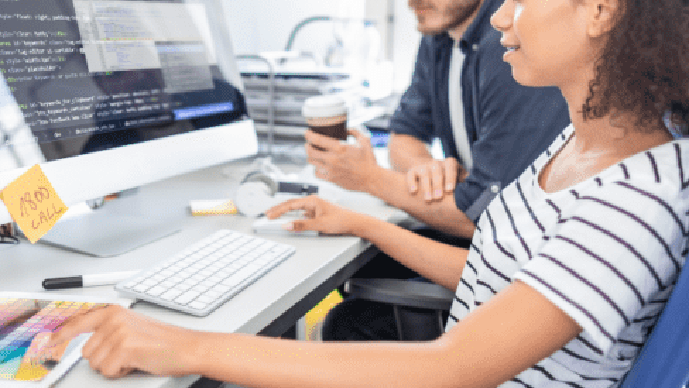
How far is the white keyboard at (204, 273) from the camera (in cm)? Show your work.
Endpoints: (116, 288), (293, 247)
True span ~ 22.3 cm
Span in the image = sqrt((293 - 116)**2 + (288 - 247)**2) = 182 px
Focal length ~ 720 px
Distance from the camera = focal length * true span / span in the image = 720 * 22.3 / 182 = 88.2 cm
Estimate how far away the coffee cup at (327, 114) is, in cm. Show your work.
Endpoints: (302, 113), (347, 113)
True span ~ 8.4 cm
Span in the image = 347 - 302 = 45 px
Distance from the camera = focal length * true span / span in the image = 720 * 8.4 / 45 = 134.4 cm
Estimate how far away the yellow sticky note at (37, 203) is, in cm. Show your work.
Endpoints: (15, 178), (52, 227)
True span ~ 7.6 cm
Span in the image = sqrt((52 - 15)**2 + (227 - 178)**2) = 61 px
Distance from the camera = focal length * true span / span in the image = 720 * 7.6 / 61 = 89.7 cm
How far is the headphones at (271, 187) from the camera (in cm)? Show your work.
Endpoints: (241, 213), (314, 184)
True span ~ 13.3 cm
Span in the image = sqrt((314 - 241)**2 + (213 - 184)**2) = 79 px
Distance from the camera = focal length * true span / span in the image = 720 * 13.3 / 79 = 121.2 cm
